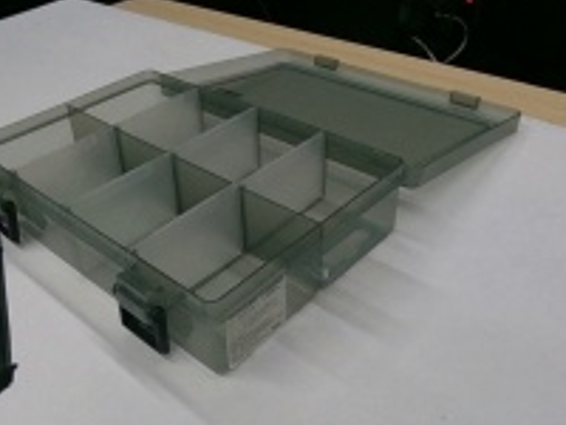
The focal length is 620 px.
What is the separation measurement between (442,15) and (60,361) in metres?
1.476

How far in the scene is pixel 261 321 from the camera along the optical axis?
246 mm

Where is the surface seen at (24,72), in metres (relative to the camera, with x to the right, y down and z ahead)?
(-0.223, -0.120, 0.512)

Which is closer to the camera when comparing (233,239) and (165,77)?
(233,239)

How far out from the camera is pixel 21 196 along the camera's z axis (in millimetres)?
297

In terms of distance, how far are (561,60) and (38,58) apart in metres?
1.209

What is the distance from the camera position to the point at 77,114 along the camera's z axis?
13.96 inches

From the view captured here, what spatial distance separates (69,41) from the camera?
0.566 meters

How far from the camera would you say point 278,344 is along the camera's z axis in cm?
25.6

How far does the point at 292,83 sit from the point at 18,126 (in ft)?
0.655

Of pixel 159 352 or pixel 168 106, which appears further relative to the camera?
pixel 168 106

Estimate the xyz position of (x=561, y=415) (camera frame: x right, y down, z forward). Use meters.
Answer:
(0.098, 0.072, 0.224)

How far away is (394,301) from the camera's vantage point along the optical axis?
27.3 centimetres

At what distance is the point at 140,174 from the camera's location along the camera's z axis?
297 millimetres

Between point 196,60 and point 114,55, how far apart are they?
3.14 inches

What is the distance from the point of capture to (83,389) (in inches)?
9.43

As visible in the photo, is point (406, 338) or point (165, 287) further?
point (406, 338)
